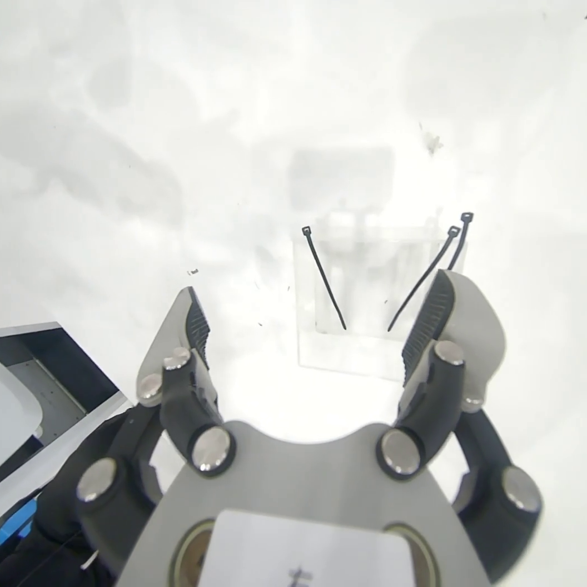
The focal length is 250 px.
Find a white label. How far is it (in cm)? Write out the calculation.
Pixel: (300, 556)
Edge pixels: (208, 548), (411, 548)
Apparent size = 411 − 208 = 203 px
True size ≈ 3.8 cm
Distance = focal length × true size / apparent size = 250 × 3.8 / 203 = 4.7 cm
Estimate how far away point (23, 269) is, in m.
0.274
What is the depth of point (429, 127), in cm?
14.7
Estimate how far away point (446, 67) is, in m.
0.137
